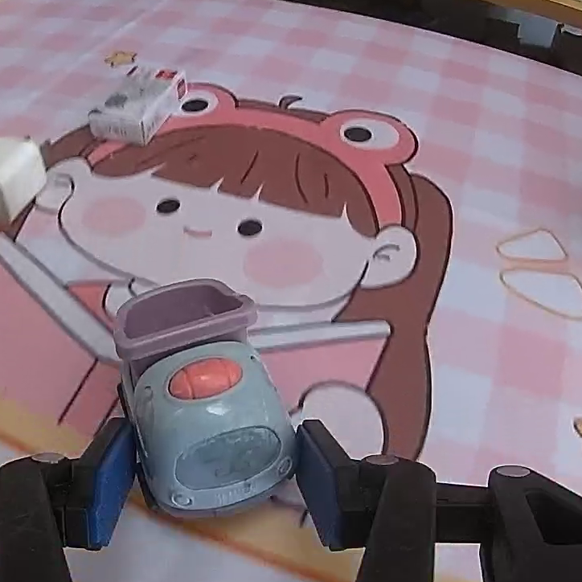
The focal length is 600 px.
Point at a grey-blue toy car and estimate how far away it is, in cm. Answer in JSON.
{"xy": [207, 412], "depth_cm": 11.5}
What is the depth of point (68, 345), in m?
0.201
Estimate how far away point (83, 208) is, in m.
0.250
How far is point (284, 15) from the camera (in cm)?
38.2
